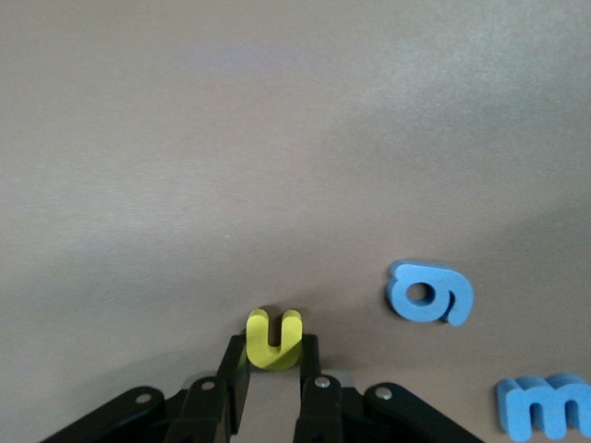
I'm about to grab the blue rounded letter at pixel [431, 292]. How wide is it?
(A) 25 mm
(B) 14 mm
A
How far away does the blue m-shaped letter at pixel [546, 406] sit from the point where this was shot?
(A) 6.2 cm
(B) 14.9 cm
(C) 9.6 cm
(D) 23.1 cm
B
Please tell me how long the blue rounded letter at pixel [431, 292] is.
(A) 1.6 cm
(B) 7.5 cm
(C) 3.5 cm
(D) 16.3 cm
C
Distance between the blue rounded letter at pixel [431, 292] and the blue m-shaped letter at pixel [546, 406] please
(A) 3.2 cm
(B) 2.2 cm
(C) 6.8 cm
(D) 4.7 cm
C
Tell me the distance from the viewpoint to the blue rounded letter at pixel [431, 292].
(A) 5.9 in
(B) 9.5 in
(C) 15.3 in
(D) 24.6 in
A
